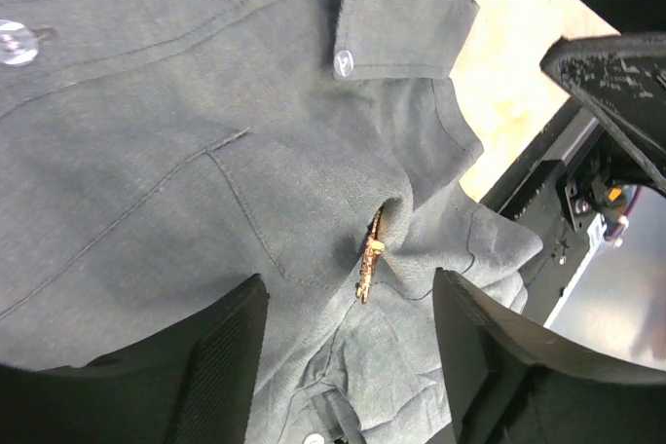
hmm, the shirt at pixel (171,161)... left of my hand or right? Left.
How far forward must the end effector still travel before its fingertips come level with the shirt in mm? 18 mm.
How far are the gripper fingertips from the pale button at pixel (315,441) in mm? 131 mm.
